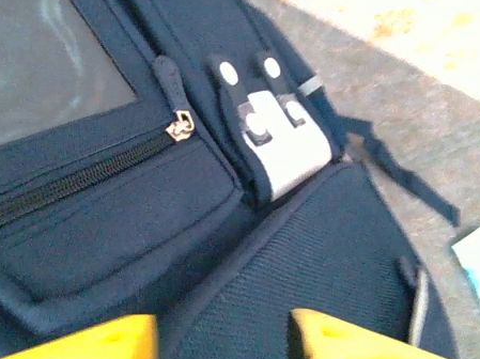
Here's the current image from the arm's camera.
the bag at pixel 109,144 forward separation from the jaw tips along the tool axis (centimetres):
9.3
the zipper at pixel 19,206 forward separation from the jaw tips along the tool axis (centimetres):
5.8
offset from gripper axis to the bag (centimetres; use signs: + is right and up):
(-4.6, 0.9)
end effector lateral offset to the zipper at pixel 19,206 (centimetres; use signs: + is right):
-7.1
